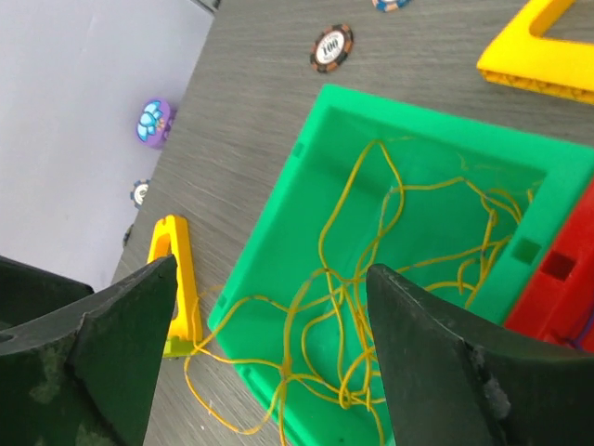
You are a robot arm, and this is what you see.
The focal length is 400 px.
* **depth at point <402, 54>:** 27 centimeters
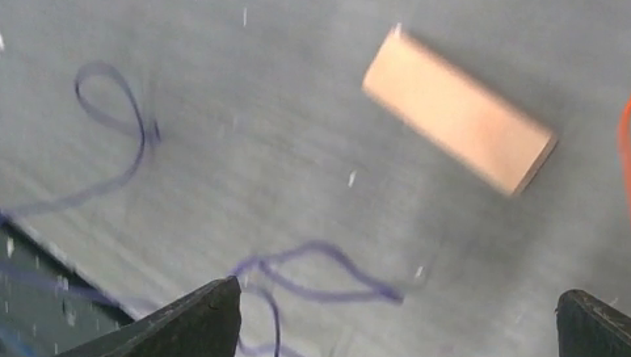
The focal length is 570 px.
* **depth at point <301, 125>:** 26 centimeters
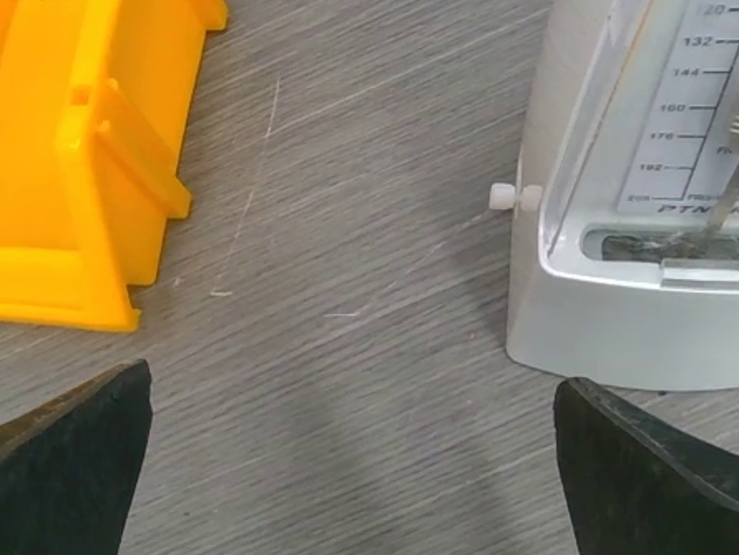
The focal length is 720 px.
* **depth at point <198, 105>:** 30 centimeters
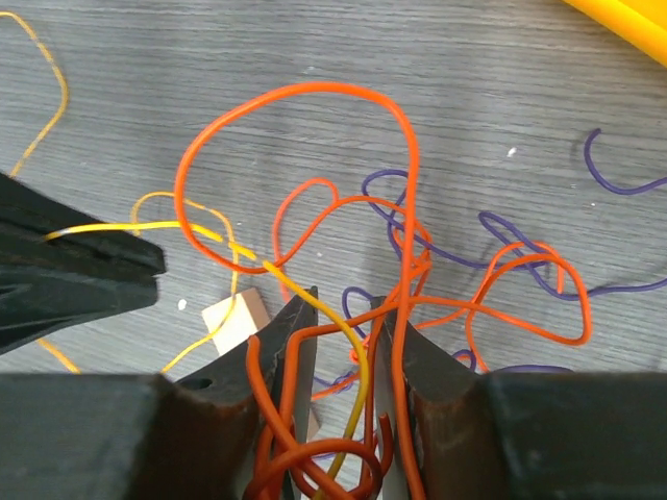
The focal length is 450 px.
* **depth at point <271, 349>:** 9 centimeters
